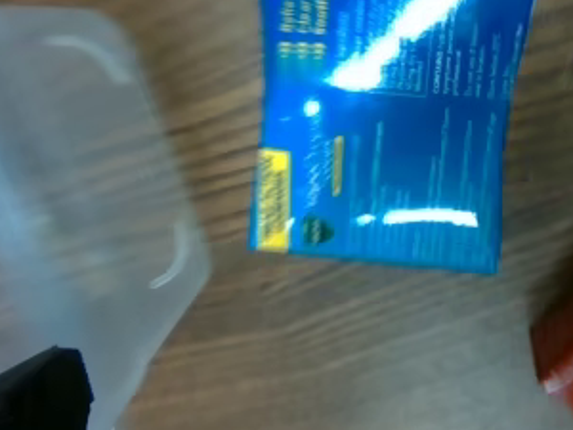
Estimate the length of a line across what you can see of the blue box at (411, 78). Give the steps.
Physical span: about 7.3 cm
Edge pixels: (264, 68), (513, 86)
Apparent span = sqrt((513 - 264)^2 + (86 - 68)^2) = 250 px
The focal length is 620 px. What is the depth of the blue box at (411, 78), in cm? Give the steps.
Distance = focal length * physical span / apparent span = 620 * 7.3 / 250 = 18.1 cm
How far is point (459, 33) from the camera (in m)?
0.175
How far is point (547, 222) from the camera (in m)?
0.219
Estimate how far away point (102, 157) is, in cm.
23.3
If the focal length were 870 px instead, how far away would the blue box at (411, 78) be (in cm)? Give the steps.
Distance = focal length * physical span / apparent span = 870 * 7.3 / 250 = 25.4 cm
